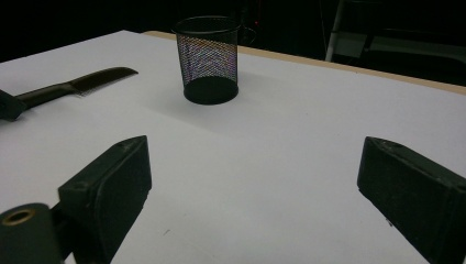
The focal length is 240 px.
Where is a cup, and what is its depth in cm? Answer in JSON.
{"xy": [206, 33], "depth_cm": 27.4}
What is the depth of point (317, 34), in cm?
175.4
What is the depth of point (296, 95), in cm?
35.5
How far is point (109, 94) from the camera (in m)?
0.364
